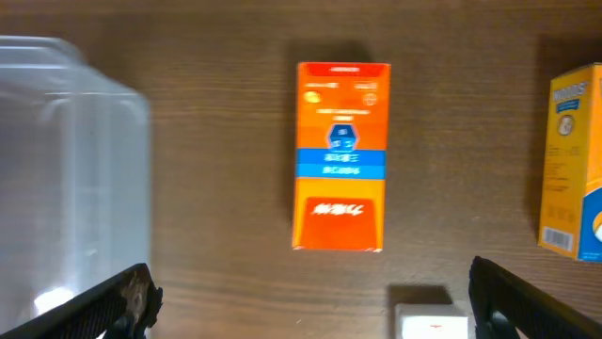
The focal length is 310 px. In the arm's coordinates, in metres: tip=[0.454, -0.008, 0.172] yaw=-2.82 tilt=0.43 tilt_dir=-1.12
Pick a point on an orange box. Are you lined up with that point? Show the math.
Orange box: pixel (341, 88)
Spot straight below the gripper: (310, 212)
Offset right in the image ≈ 0.025 m
Offset up in the image ≈ 0.097 m
Image right, in the arm's axes = (cos(yaw), sin(yaw)) = (cos(-2.82), sin(-2.82)) = (-0.949, -0.316)
Image up, in the arm's axes = (-sin(yaw), cos(yaw)) = (0.316, -0.949)
Move = offset right · image right + offset up · image up = 0.025 · (-0.949, -0.316) + 0.097 · (0.316, -0.949) = (0.007, -0.100) m
New position = tip + move = (0.454, -0.008) + (0.007, -0.100) = (0.461, -0.108) m
Distance to move = √(0.007² + (-0.100)²) = 0.100 m
Lined up (within 0.02 m)? 0.100 ≥ 0.02, so no
